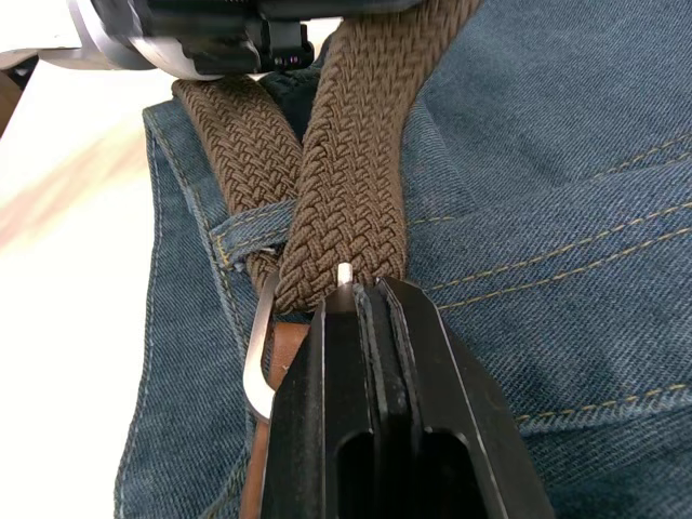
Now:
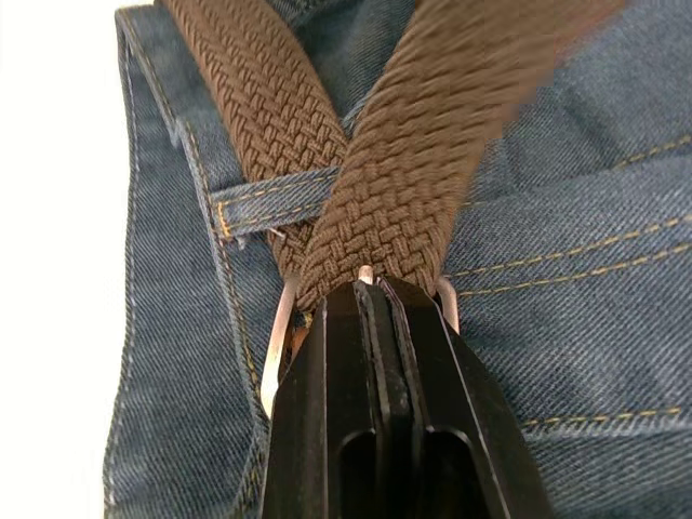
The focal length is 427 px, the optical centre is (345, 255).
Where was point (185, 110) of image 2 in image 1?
[198, 180]
